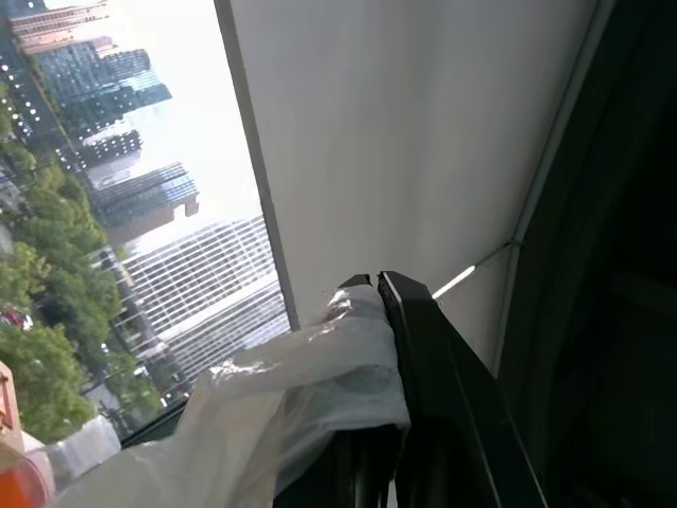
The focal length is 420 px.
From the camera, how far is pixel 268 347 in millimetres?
75

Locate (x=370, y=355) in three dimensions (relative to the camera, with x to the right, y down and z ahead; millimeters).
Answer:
(5, 17, 69)

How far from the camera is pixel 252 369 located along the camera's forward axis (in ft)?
0.222

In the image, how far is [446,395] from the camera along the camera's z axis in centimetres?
6.0

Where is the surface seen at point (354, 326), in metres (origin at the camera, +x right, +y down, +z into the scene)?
(0.003, 0.013, 0.075)

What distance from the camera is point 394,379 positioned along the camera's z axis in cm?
6.7

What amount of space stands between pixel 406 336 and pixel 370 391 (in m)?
0.011

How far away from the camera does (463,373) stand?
6.6cm

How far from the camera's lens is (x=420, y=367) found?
0.064 m

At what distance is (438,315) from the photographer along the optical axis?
7.4 centimetres

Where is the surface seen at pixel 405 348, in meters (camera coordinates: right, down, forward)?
(0.011, 0.015, 0.069)

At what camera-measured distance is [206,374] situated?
7.2 cm

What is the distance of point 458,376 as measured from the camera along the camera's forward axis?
0.064 metres
